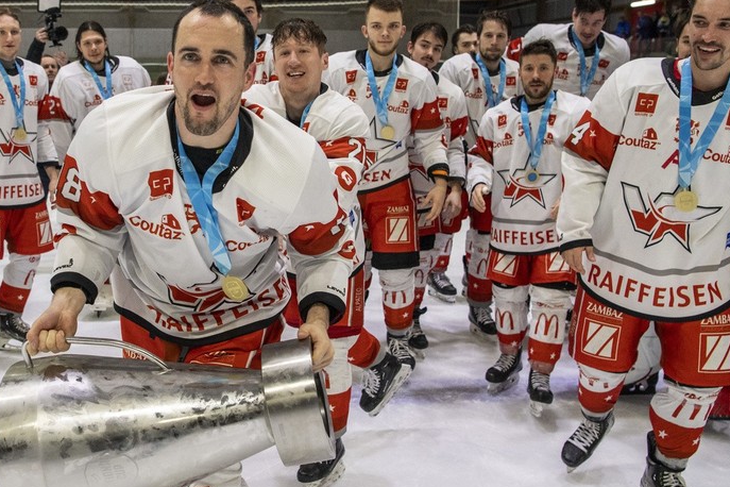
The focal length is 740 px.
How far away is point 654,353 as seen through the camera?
3612mm

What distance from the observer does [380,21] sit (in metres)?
3.50

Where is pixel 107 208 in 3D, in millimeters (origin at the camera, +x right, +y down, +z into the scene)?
(-626, -84, 1772)

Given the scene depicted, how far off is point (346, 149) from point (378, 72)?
1103mm

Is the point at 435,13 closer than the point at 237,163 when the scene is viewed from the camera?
No

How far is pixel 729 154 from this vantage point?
2.28m

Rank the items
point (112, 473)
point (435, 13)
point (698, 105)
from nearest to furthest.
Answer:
point (112, 473), point (698, 105), point (435, 13)

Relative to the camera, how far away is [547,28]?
4.93 m

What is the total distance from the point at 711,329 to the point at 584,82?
8.75 feet

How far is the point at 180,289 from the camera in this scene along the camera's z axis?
1.92 metres

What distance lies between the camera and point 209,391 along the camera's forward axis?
1502 mm

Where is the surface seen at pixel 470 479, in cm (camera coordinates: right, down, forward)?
(39, 88, 274)

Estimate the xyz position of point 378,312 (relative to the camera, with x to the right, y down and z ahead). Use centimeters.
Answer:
(9, 46, 498)

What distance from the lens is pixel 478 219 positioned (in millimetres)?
4529

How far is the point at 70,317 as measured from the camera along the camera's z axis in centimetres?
156

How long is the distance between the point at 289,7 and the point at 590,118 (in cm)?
1536

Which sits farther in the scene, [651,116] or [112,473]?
[651,116]

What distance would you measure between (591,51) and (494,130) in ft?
4.76

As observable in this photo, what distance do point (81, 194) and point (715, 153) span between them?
6.00 feet

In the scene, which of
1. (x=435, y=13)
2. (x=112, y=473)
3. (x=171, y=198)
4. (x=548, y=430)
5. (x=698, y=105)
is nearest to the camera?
(x=112, y=473)

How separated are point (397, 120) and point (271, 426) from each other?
243 cm

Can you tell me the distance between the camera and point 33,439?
1.35 m

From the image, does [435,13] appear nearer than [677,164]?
No
